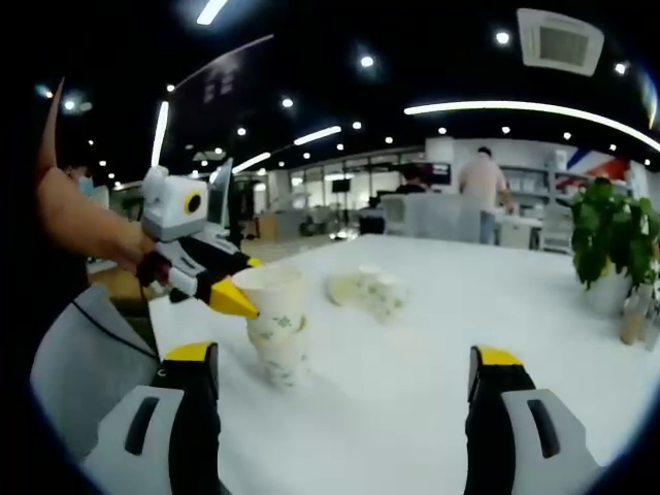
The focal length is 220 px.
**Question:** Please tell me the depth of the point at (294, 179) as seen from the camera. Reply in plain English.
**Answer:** Looks like 5641 mm.

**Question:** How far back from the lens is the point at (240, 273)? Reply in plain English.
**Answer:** Somewhere near 208 mm.

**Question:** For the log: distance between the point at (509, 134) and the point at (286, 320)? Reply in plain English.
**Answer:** It's about 5672 mm.

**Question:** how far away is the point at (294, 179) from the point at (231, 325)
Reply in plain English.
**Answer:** Just about 5754 mm.

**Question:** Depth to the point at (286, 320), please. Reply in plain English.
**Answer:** I'd say 196 mm.

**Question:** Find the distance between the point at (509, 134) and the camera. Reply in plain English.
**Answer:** It's about 3308 mm away.

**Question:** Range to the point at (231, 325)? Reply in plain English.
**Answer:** The point at (231, 325) sits about 377 mm away.

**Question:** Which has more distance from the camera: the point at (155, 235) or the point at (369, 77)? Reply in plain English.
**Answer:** The point at (369, 77) is the more distant one.

